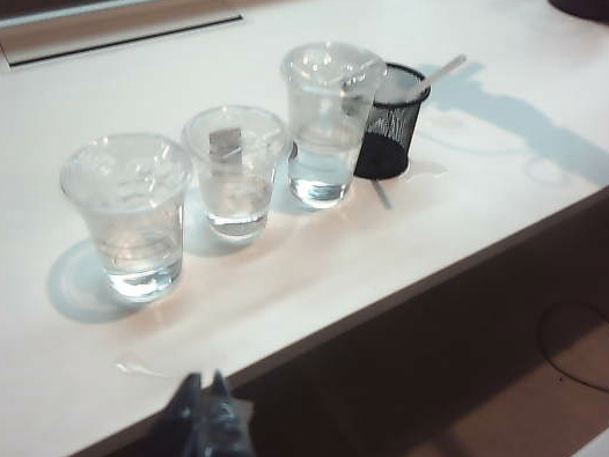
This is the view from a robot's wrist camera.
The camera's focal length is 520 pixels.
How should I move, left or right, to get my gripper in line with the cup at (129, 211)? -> left
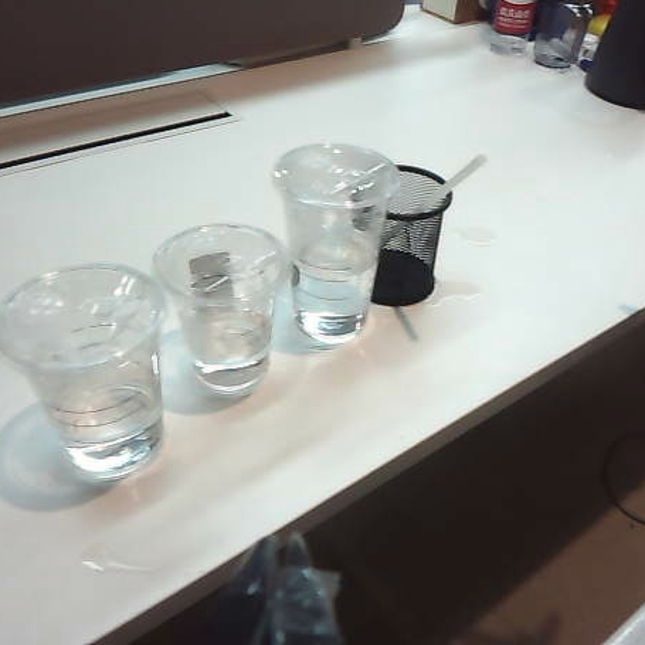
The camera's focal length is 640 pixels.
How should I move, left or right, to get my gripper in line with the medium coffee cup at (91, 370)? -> left
